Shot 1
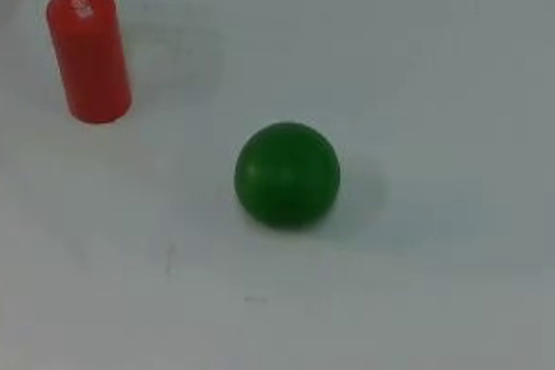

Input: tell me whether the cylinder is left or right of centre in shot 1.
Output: left
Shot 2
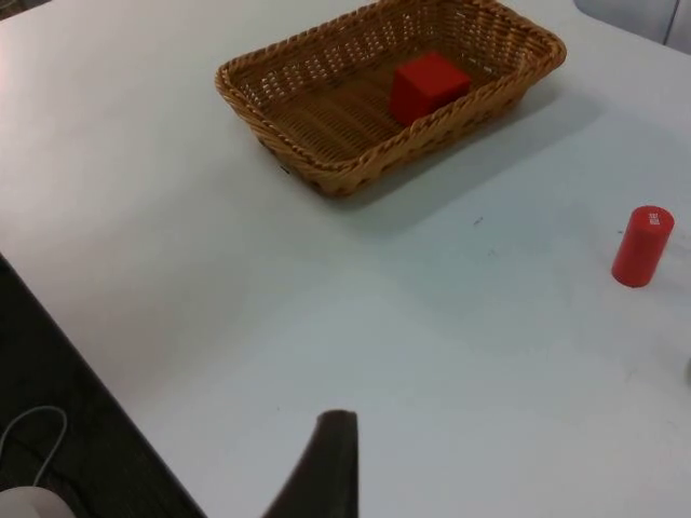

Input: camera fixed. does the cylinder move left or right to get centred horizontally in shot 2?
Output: left
